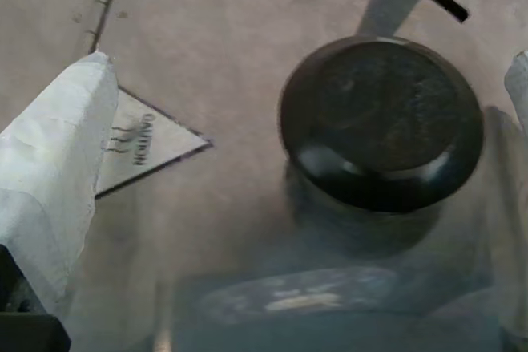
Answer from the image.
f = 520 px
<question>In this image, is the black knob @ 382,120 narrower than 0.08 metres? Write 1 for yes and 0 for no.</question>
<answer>1</answer>
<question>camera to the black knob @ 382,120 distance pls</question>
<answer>11.0 centimetres</answer>
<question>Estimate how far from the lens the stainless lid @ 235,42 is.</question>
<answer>15.3 centimetres</answer>
